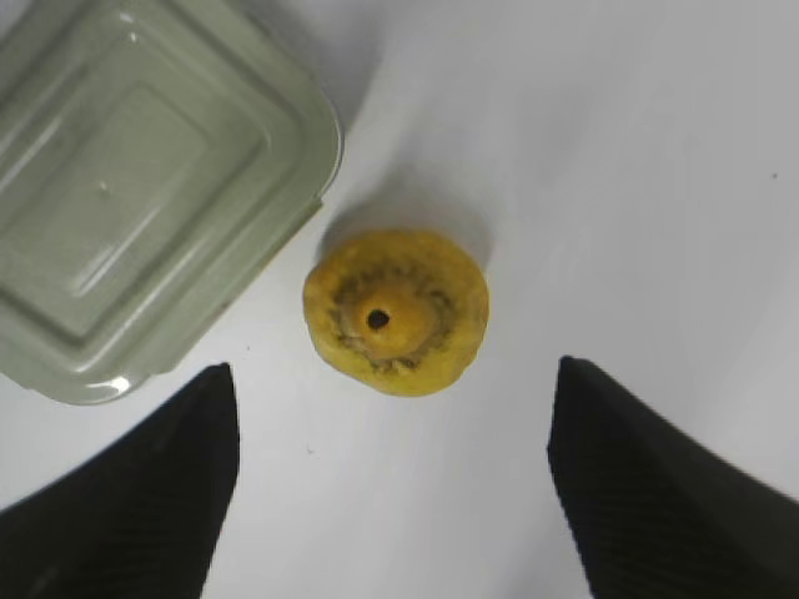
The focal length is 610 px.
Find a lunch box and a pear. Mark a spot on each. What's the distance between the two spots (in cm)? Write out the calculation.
Lunch box: at (139, 189), depth ~ 20.0 cm
Pear: at (396, 312), depth ~ 19.1 cm
Offset across the image ~ 9.2 cm
Depth offset = 20.0 - 19.1 = 0.9 cm
Straight-line distance = sqrt(offset across the image**2 + depth offset**2) = sqrt(9.2**2 + 0.9**2) = 9.2 cm
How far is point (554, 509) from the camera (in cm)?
31.5
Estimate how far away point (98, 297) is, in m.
0.205
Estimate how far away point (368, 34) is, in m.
0.255
